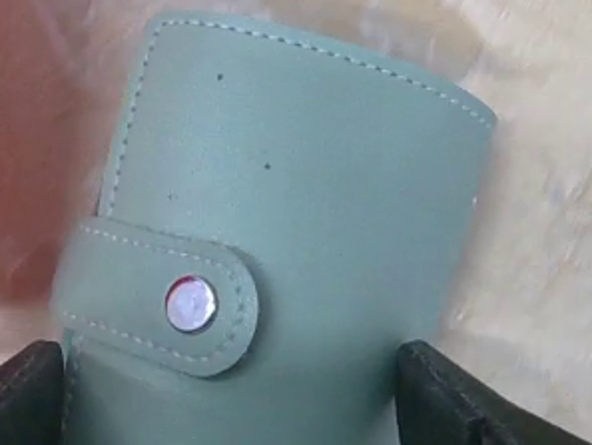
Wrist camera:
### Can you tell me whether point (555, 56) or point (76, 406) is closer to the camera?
point (76, 406)

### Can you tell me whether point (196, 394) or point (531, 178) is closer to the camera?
point (196, 394)

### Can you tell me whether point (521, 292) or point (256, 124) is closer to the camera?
point (256, 124)

